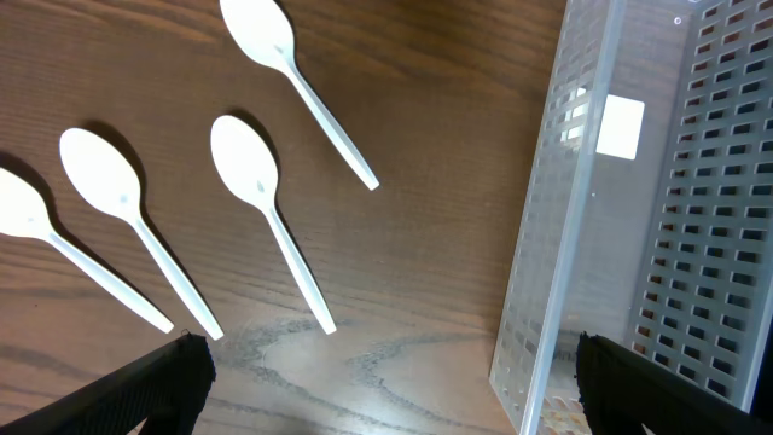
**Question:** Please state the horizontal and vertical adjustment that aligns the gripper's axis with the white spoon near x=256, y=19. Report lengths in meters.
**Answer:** left by 0.09 m, then up by 0.08 m

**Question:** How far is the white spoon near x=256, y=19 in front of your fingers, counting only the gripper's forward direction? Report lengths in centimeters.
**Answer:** 22 cm

